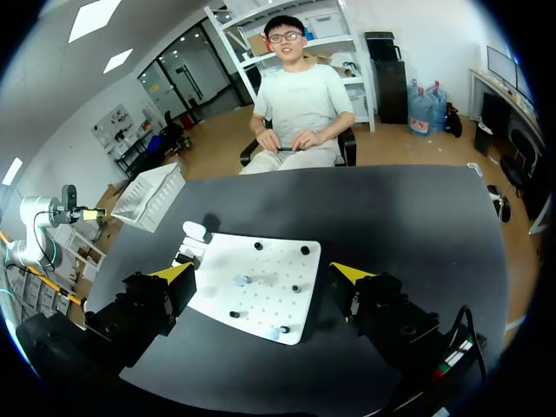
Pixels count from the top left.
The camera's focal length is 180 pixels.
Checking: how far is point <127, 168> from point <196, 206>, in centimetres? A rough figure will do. 390
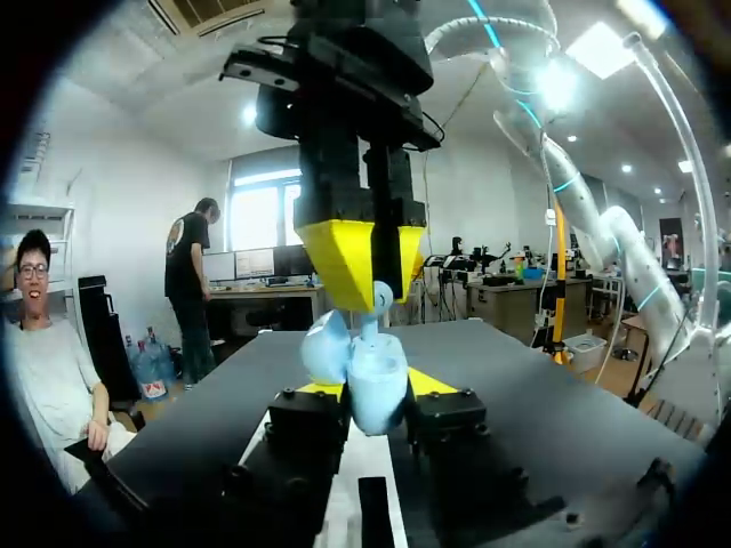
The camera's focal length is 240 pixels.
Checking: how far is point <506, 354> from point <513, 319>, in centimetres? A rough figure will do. 121
